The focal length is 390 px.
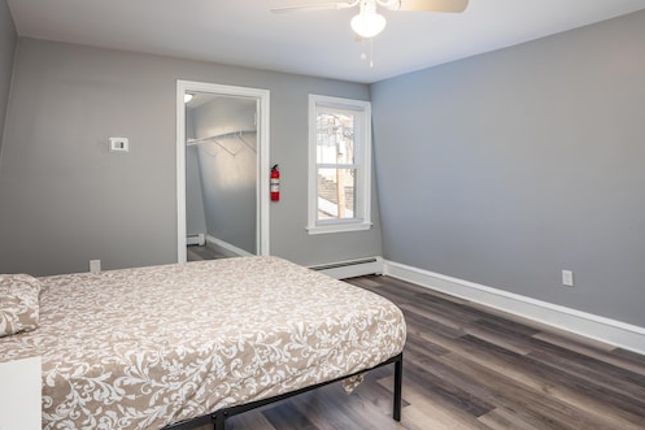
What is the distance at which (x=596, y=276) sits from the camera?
3216 millimetres

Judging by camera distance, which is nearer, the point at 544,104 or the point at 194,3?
the point at 194,3

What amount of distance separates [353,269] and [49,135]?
345cm

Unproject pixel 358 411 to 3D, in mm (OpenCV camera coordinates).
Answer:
(194, 1064, 2221)

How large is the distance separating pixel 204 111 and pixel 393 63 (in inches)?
130

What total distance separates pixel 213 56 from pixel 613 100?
336 centimetres

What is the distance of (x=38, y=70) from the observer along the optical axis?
3.14 meters

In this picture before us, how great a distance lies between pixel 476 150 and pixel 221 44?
2.61 meters

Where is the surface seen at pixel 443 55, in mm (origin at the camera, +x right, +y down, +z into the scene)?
(1169, -1558, 3814)

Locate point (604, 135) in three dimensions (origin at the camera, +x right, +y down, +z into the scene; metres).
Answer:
(2.14, -0.61, 3.07)

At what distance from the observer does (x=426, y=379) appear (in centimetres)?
257

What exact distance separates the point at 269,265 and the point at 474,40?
258cm

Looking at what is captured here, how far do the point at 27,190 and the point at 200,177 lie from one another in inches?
145

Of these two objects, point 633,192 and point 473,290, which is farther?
point 473,290

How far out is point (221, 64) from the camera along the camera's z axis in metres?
3.94

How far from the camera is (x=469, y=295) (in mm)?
4139

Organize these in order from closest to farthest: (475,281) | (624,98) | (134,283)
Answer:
1. (134,283)
2. (624,98)
3. (475,281)

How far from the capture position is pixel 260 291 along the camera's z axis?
7.42 feet

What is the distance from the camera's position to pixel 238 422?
2.10 metres

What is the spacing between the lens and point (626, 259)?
305cm

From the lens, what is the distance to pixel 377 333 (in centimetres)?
200

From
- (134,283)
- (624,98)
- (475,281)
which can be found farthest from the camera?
(475,281)
